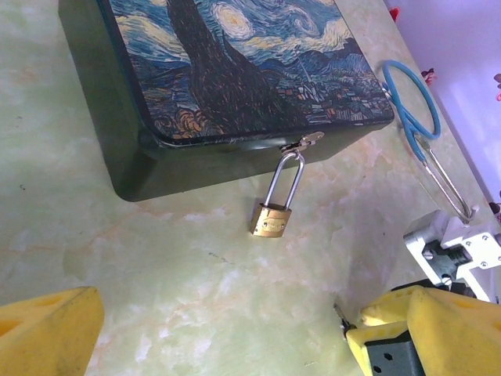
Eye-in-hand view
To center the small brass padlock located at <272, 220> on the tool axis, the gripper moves 1 centimeter to the right and 7 centimeters down.
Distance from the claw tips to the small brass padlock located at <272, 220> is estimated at 15 centimeters.
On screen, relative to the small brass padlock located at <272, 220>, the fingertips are lower.
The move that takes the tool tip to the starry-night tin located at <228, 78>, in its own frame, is 2 centimeters to the left, 4 centimeters up and 13 centimeters forward.
